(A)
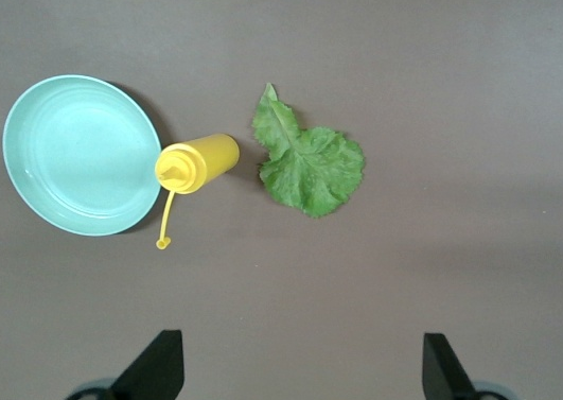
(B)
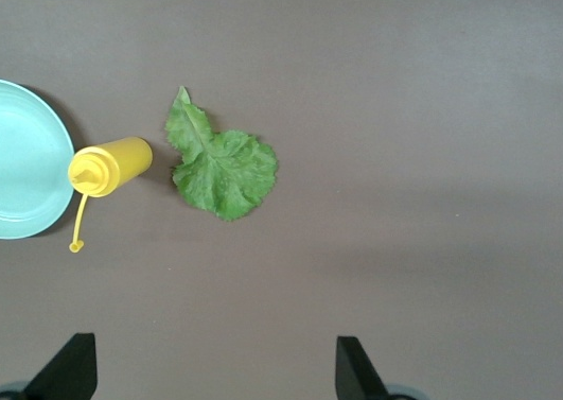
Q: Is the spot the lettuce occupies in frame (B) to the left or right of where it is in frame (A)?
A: Left
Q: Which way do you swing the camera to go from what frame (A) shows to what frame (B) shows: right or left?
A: Right
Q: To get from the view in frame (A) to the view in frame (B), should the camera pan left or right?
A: Right
